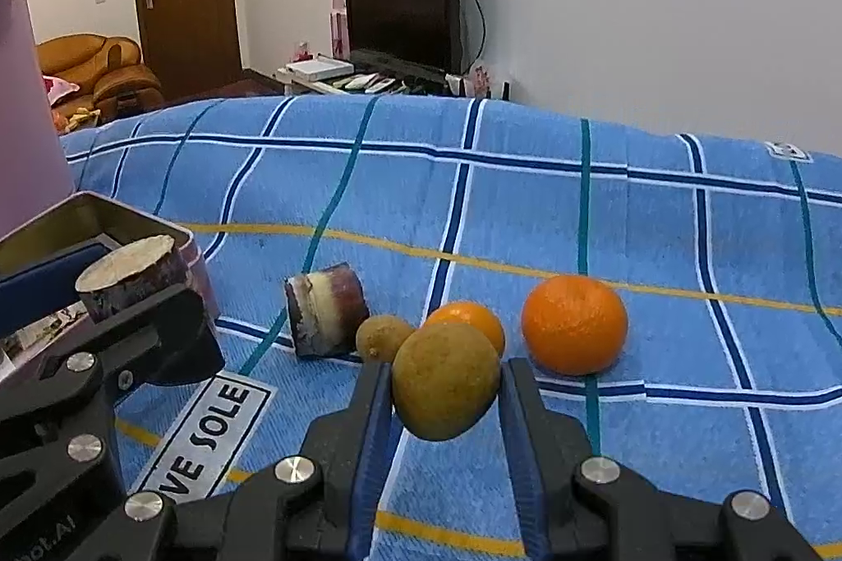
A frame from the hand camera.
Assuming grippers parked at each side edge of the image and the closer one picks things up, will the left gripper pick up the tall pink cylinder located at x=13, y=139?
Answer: yes
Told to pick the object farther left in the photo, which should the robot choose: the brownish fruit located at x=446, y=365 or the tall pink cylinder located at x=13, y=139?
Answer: the tall pink cylinder
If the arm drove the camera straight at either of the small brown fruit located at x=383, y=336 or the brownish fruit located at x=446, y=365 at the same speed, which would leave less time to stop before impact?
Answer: the brownish fruit
